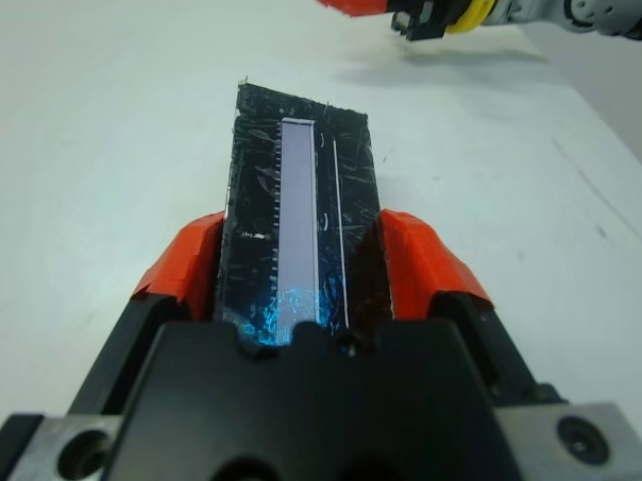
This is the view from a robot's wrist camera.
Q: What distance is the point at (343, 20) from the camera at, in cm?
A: 31.2 cm
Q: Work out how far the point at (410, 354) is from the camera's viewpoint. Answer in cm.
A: 5.5 cm
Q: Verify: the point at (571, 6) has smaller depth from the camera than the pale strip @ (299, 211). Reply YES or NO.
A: NO
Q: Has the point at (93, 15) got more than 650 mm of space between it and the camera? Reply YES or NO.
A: NO
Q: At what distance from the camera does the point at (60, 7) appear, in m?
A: 0.273 m
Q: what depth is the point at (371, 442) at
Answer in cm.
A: 4.3 cm
